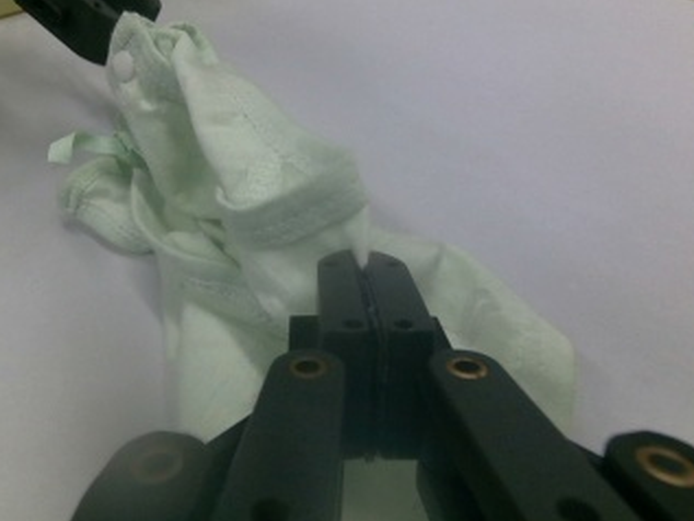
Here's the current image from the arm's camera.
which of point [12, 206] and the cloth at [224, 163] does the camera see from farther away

It's point [12, 206].

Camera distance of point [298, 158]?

I'd say 11.7 centimetres.

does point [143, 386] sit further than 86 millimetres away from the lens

Yes

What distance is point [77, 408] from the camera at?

14.2 centimetres from the camera.

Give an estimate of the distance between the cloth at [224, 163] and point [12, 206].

Just about 14.2 centimetres.

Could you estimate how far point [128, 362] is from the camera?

Estimated at 15.2 centimetres.

